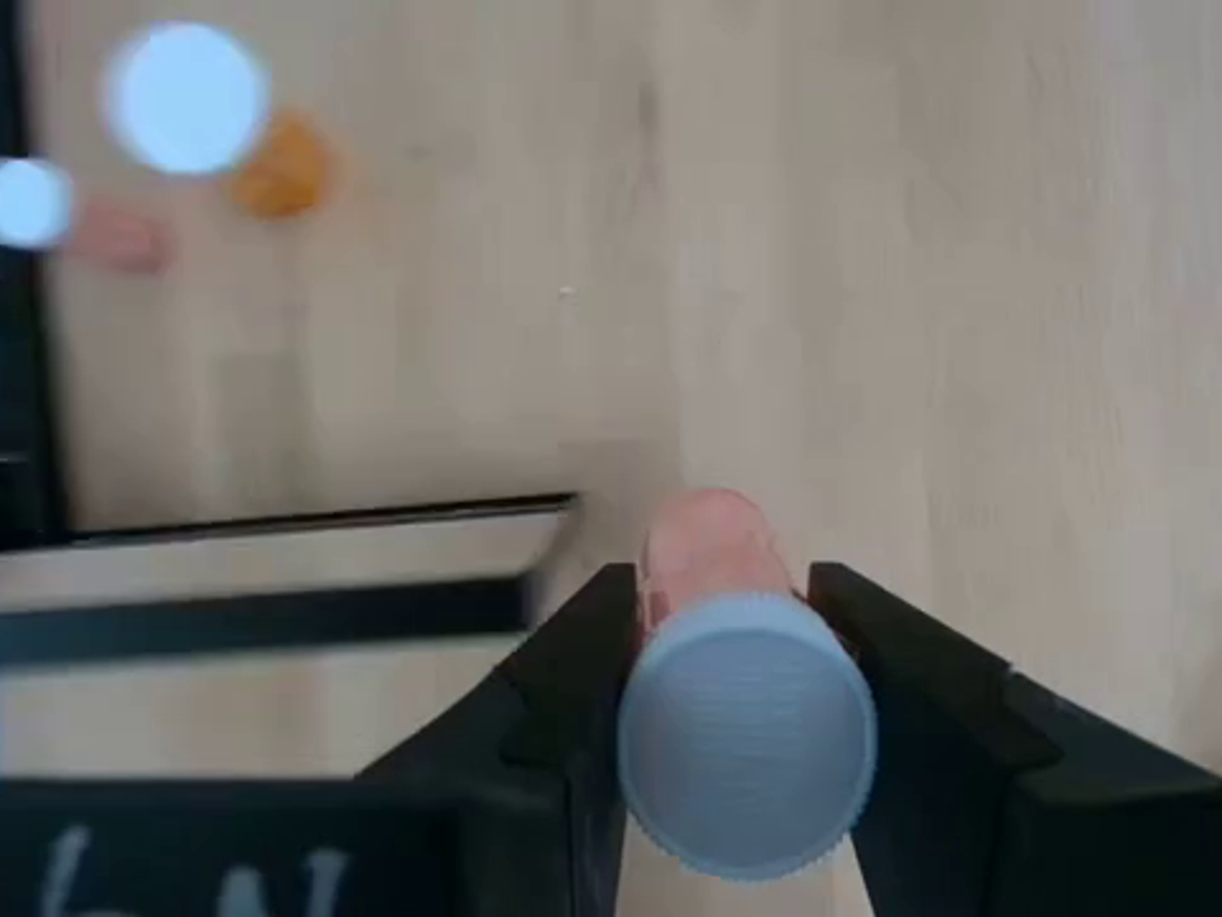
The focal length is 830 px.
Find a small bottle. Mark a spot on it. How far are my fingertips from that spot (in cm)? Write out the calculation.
Where the fingertips would meet: at (721, 599), depth ≈ 10.9 cm
Small bottle: at (749, 711), depth ≈ 7.4 cm
Ahead = object depth - fingertip depth = 7.4 - 10.9 = -3.5 cm
Right of the fingertips ≈ -0.1 cm
Down from the fingertips ≈ 0.4 cm
Distance = sqrt(ahead^2 + right^2 + down^2) = sqrt((-3.5)^2 + (-0.1)^2 + 0.4^2) = 3.5 cm
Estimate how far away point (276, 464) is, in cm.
31.8
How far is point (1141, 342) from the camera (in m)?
0.32
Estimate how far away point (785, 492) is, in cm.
32.0
